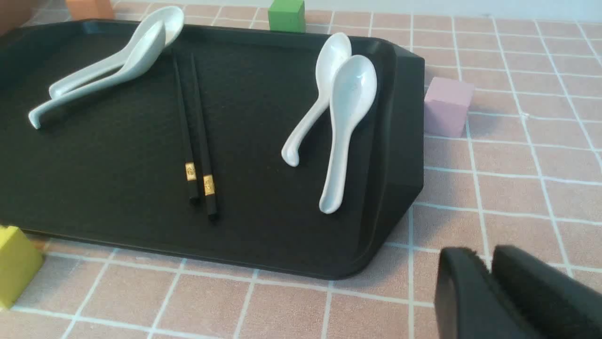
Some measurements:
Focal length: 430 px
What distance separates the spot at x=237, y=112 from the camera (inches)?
16.3 inches

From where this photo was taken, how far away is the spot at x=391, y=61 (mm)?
432 millimetres

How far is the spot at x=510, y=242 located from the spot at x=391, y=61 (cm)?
21.4 centimetres

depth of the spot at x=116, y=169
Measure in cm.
35.9 centimetres

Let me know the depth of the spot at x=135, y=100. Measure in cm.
43.0 centimetres

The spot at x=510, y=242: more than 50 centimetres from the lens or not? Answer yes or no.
No

